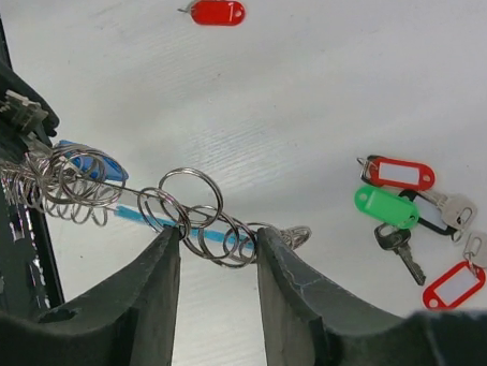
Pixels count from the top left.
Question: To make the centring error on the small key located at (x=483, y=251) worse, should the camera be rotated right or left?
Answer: left

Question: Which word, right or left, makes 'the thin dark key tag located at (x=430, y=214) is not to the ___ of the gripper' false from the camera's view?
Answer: right

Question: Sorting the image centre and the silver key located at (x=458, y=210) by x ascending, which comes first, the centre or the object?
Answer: the centre

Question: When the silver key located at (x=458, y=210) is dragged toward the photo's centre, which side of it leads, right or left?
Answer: left

